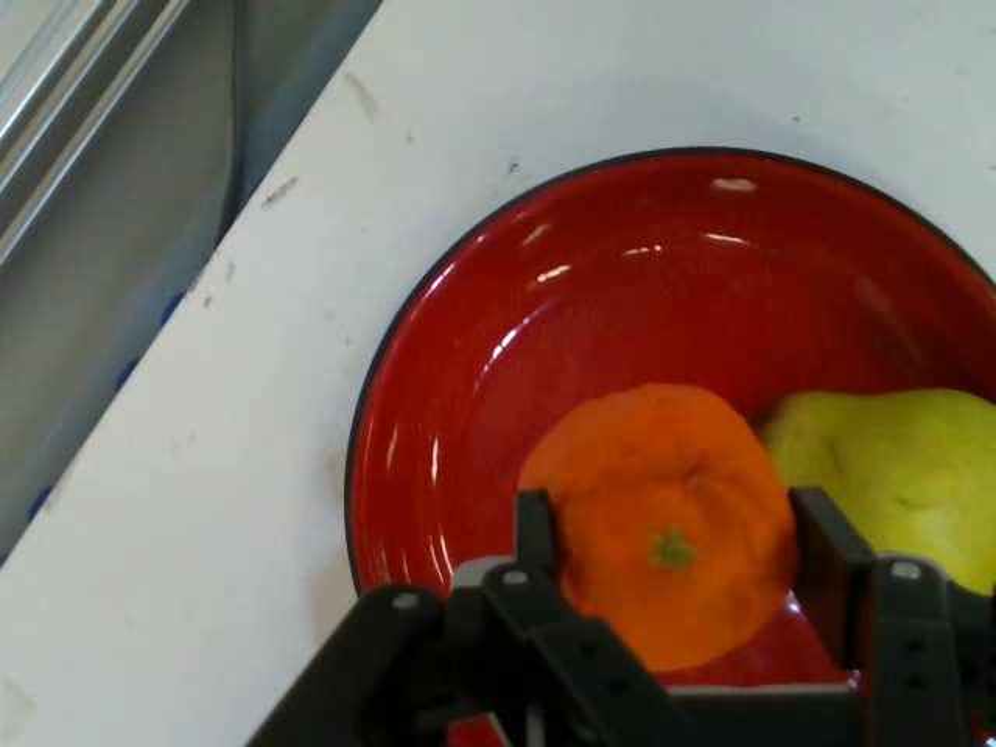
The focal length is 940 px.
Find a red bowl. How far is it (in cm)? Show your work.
Location: (758, 279)
Edge pixels: (352, 437), (939, 231)
Size in pixels = sqrt((939 - 352)**2 + (437 - 231)**2) = 622 px
Physical size ~ 22.4 cm
Distance = focal length * physical size / size in pixels = 940 * 22.4 / 622 = 33.9 cm
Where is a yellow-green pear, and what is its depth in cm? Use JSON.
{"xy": [904, 459], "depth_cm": 28.1}
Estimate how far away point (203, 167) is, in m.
0.676
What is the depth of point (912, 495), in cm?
27.5
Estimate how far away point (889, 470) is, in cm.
28.2
